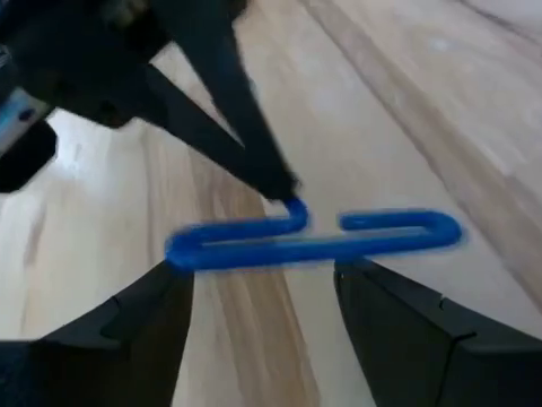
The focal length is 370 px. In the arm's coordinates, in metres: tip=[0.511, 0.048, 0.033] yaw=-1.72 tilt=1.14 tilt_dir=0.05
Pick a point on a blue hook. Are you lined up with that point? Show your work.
Blue hook: at (195, 247)
Going straight down, the gripper lands at: (296, 316)
Offset right in the picture ≈ -0.012 m
Offset up in the picture ≈ -0.003 m
Picture right, in the arm's axes = (cos(yaw), sin(yaw)) = (cos(-1.72), sin(-1.72)) = (-0.149, -0.989)
Picture up, in the arm's axes = (-sin(yaw), cos(yaw)) = (0.989, -0.149)
Move = offset right × picture right + offset up × picture up = -0.012 × (-0.149, -0.989) + (-0.003) × (0.989, -0.149) = (-0.001, 0.012) m
Target = tip + move = (0.511, 0.048) + (-0.001, 0.012) = (0.510, 0.060) m
Length of the move = √((-0.001)² + 0.012²) = 0.012 m
Lined up (within 0.02 m)? 0.012 < 0.02, so yes
